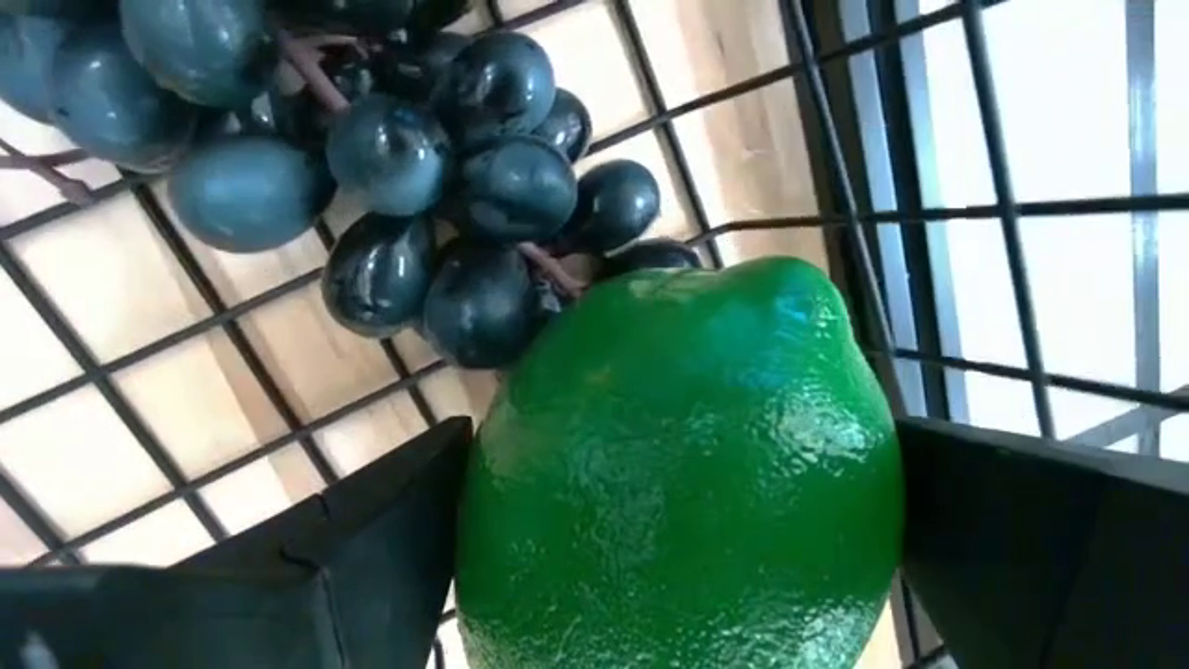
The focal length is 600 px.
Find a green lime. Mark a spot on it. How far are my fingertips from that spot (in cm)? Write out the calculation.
Where the fingertips would meet: at (664, 436), depth: about 10.9 cm
Green lime: at (679, 463), depth: about 7.1 cm
Ahead = object depth - fingertip depth = 7.1 - 10.9 = -3.8 cm
Right of the fingertips: about -0.2 cm
Down from the fingertips: about -0.3 cm
Total distance = sqrt(ahead^2 + right^2 + down^2) = sqrt((-3.8)^2 + (-0.2)^2 + (-0.3)^2) = 3.8 cm
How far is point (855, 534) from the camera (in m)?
0.073
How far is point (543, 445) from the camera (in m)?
0.073
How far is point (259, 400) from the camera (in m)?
0.115
